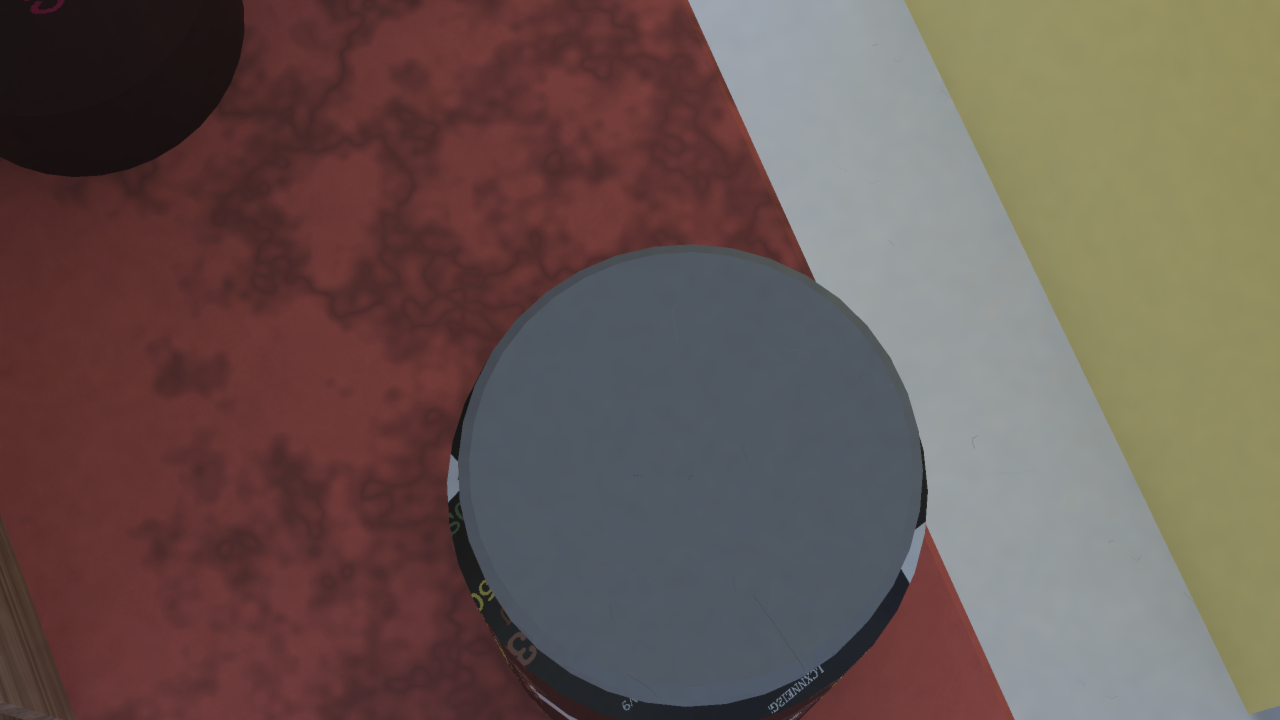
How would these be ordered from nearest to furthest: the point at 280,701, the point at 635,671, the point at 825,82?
the point at 635,671 → the point at 280,701 → the point at 825,82

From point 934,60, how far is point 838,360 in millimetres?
1115

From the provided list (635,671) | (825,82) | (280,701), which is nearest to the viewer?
(635,671)

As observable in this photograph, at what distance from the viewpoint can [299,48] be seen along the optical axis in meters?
0.500

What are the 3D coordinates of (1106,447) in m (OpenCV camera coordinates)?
(0.308, 0.058, 1.361)

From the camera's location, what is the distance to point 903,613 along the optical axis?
1.530ft

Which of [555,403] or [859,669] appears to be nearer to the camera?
[555,403]

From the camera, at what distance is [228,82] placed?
19.53 inches

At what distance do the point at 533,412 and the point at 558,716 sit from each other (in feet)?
0.334

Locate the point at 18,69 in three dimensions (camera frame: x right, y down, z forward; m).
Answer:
(-0.129, -0.060, 0.428)

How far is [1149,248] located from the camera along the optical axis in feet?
3.834

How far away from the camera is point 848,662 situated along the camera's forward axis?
350mm

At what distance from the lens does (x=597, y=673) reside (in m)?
0.332

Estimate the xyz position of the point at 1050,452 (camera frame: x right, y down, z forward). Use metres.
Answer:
(0.271, 0.061, 1.360)

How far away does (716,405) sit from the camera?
34.2 cm

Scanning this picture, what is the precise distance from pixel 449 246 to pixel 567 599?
6.72 inches

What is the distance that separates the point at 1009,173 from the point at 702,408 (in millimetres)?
1055

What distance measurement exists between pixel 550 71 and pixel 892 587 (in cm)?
19.4

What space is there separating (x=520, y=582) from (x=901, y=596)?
0.067 metres

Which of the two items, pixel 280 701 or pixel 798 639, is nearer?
pixel 798 639

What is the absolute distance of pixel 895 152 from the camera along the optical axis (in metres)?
1.412

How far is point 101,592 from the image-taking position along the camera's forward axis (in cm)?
46.7

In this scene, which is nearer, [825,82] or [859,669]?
[859,669]
